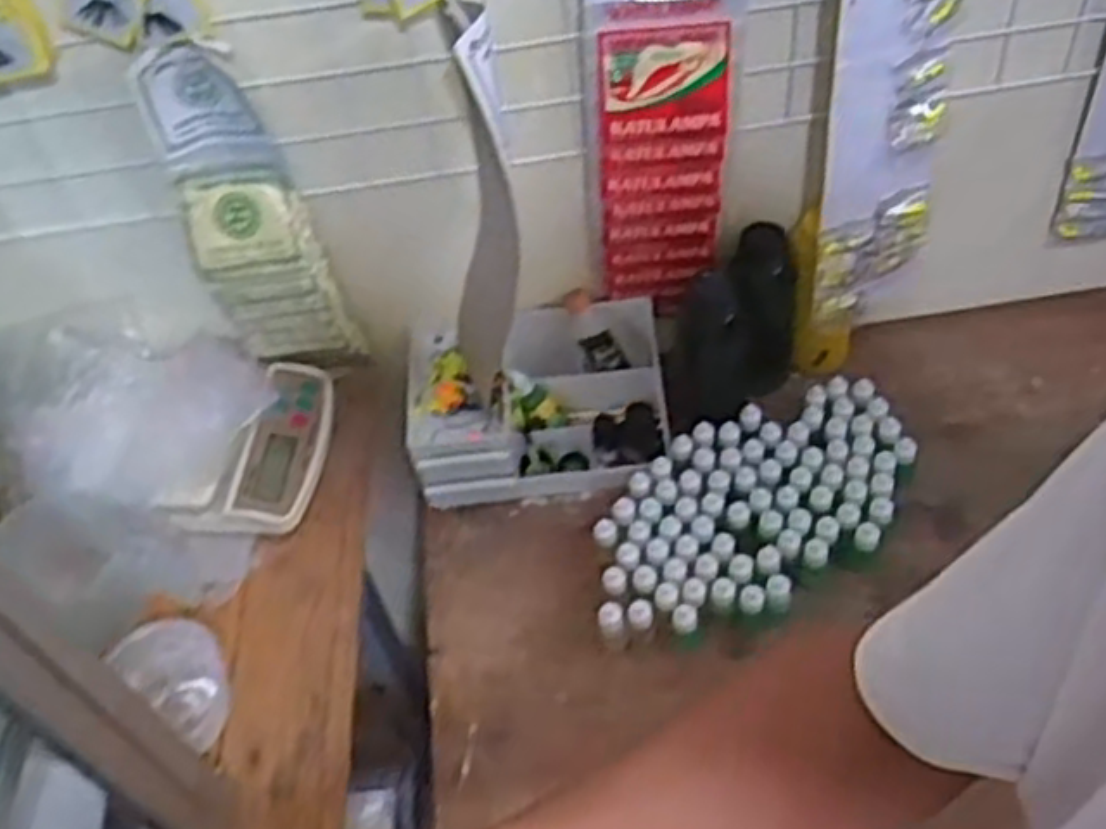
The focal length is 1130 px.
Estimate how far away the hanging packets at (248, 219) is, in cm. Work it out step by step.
Edge pixels: (168, 40), (306, 361)
Physical size ≈ 28.5 cm
Size in pixels = √((306 − 168)² + (361 − 40)²) = 349 px
Depth = focal length × physical size ÷ size in pixels = 1130 × 28.5 ÷ 349 = 92.3 cm
